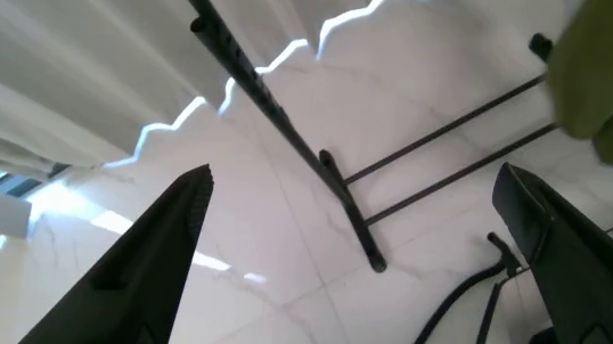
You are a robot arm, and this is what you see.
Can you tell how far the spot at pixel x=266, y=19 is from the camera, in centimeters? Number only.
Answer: 123.2
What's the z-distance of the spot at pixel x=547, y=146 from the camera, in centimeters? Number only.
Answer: 97.1
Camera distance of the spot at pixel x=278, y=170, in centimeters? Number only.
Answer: 121.2
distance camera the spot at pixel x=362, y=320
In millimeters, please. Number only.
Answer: 949
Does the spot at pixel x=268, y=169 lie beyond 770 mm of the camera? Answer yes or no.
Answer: Yes
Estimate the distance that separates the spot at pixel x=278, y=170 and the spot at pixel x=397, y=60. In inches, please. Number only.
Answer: 21.1
